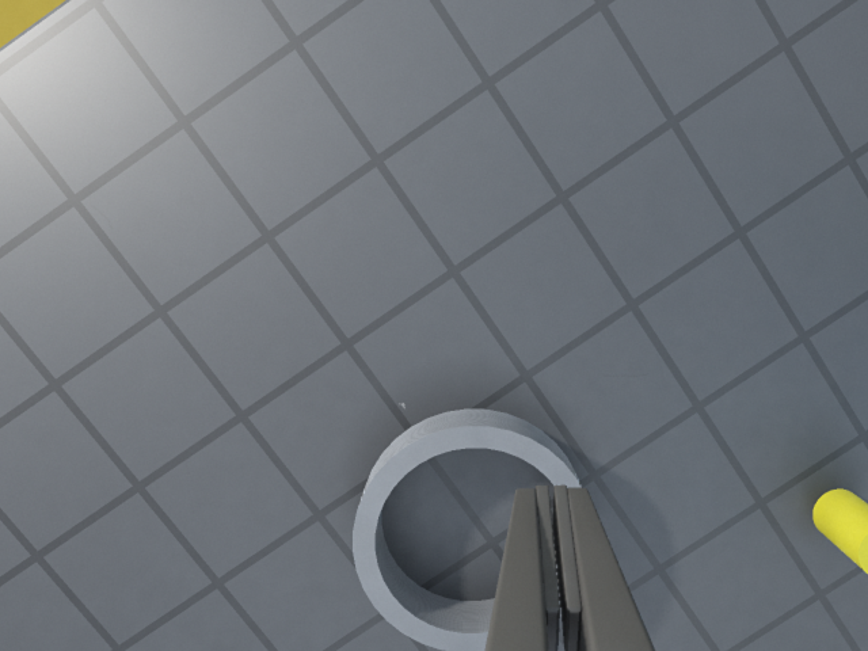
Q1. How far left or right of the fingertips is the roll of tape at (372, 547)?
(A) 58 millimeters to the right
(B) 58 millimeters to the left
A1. B

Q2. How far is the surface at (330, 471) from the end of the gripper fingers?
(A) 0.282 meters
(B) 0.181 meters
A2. B

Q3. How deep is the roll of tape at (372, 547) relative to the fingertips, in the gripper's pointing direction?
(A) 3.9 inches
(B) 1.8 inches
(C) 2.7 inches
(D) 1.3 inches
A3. A

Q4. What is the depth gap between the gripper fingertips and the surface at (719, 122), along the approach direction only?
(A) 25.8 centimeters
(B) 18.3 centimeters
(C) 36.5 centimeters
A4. B

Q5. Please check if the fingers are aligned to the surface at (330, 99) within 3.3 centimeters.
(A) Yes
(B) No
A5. B

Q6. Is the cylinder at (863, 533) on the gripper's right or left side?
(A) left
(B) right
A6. B

